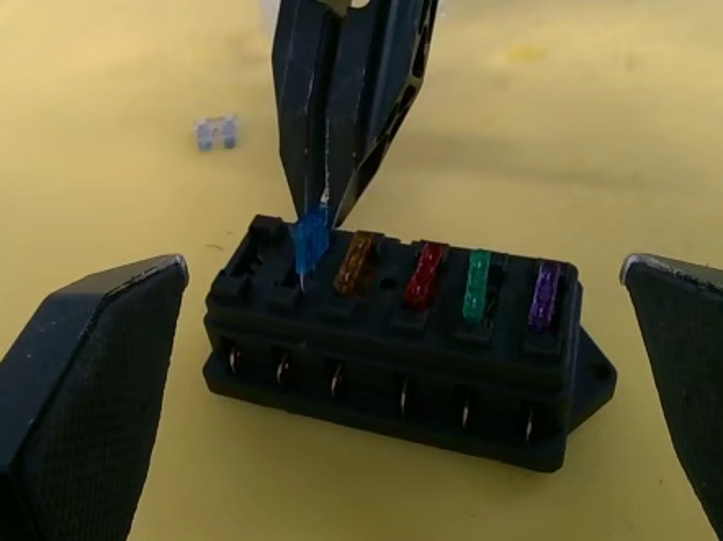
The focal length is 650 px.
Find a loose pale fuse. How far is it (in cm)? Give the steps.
Pixel: (215, 133)
Opposite edges: (196, 135), (238, 131)
Span in pixels = √((238 − 196)² + (135 − 131)²) = 42 px
Real span ≈ 1.7 cm
Depth = focal length × real span ÷ span in pixels = 650 × 1.7 ÷ 42 = 26.3 cm
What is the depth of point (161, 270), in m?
0.093
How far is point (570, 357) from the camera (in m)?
0.141
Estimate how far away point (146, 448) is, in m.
0.084
